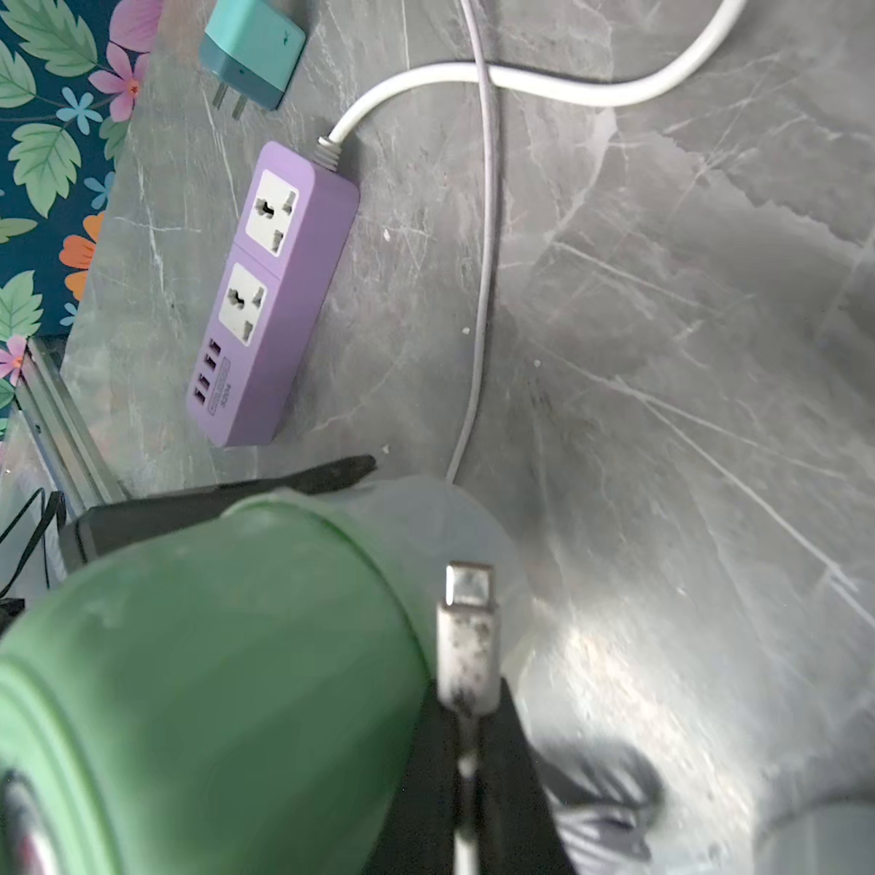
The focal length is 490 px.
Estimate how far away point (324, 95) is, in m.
0.28
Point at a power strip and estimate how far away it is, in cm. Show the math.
Location: (302, 202)
Edges: (225, 445), (314, 163)
Size in pixels = √((314 − 225)² + (445 − 163)²) = 296 px
Actual size ≈ 15.2 cm
Distance = focal length × actual size ÷ size in pixels = 490 × 15.2 ÷ 296 = 25.2 cm
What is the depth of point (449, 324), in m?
0.23
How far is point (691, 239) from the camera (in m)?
0.18
